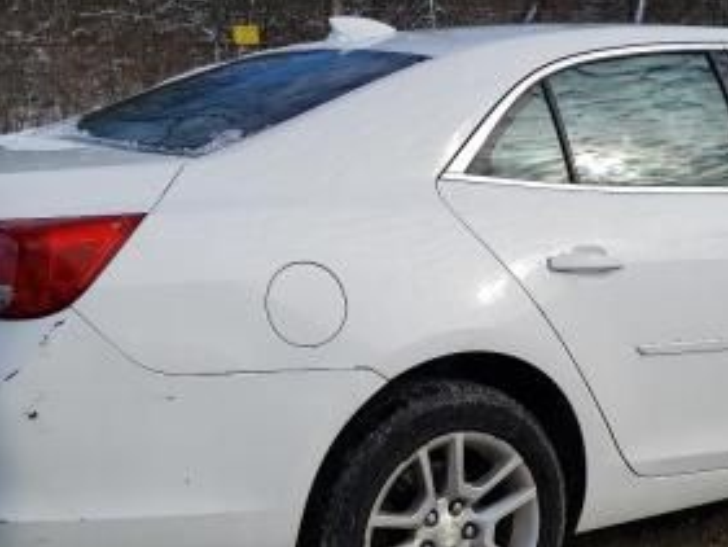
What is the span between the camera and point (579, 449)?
3.48 m

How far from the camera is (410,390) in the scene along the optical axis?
3.19m

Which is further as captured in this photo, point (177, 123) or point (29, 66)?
point (29, 66)

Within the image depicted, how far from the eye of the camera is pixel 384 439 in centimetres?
313

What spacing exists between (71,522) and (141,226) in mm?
619

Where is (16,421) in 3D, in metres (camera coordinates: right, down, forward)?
(-0.68, 0.29, 2.88)

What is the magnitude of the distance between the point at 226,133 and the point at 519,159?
2.34 ft

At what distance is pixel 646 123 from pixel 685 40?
37 centimetres

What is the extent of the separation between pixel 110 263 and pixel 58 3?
17.0 metres

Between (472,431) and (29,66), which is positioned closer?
(472,431)

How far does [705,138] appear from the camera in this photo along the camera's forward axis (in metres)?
3.82

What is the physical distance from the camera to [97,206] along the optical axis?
3.01 metres

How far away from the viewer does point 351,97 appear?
11.4 feet

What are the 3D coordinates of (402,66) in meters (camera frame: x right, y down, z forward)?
(0.10, -0.53, 3.62)

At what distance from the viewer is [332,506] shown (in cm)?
310

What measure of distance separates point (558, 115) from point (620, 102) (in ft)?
0.75

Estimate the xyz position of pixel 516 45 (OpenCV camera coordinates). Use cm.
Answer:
(40, -59, 370)

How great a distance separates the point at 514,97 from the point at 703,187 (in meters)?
0.59

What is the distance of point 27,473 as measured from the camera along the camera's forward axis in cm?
289

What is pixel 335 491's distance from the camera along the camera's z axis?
10.2 feet
